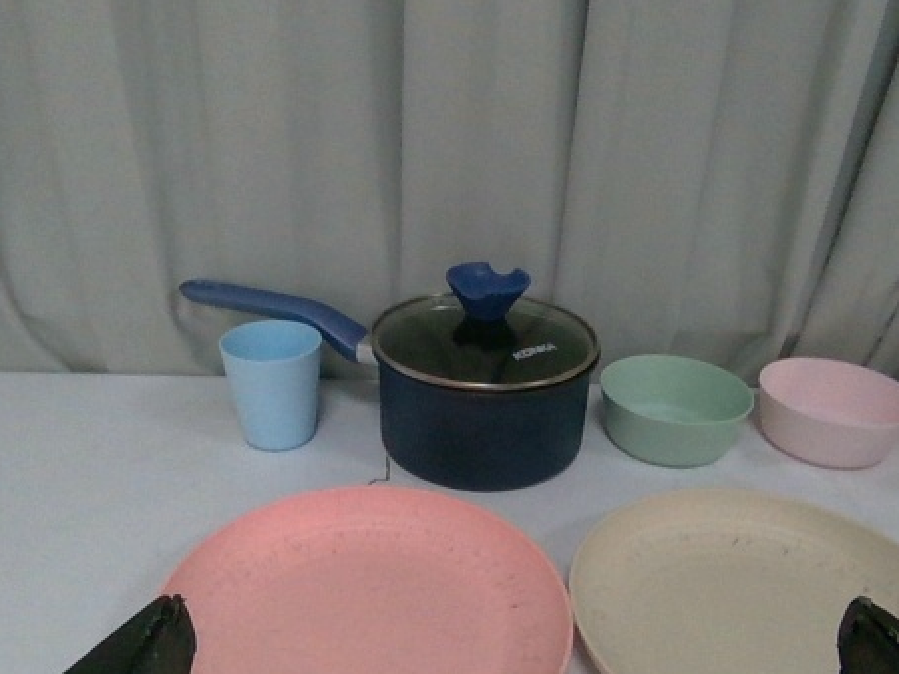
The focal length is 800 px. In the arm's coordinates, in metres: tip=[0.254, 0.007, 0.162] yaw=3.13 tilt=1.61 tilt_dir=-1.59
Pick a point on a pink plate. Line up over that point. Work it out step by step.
Pink plate: at (370, 629)
Going straight down, the gripper lands: below the image
Offset right in the image ≈ -0.030 m
Offset up in the image ≈ 0.270 m
Image right, in the arm's axes = (cos(yaw), sin(yaw)) = (cos(3.13), sin(3.13)) = (-1.000, 0.012)
Image up, in the arm's axes = (-sin(yaw), cos(yaw)) = (-0.012, -1.000)
Move = offset right * image right + offset up * image up = -0.030 * (-1.000, 0.012) + 0.270 * (-0.012, -1.000) = (0.027, -0.270) m
Target = tip + move = (0.254, 0.007) + (0.027, -0.270) = (0.281, -0.263) m
Distance to move = sqrt(0.027^2 + (-0.270)^2) = 0.271 m
Lined up already (within 0.02 m)? 0.271 >= 0.02, so no
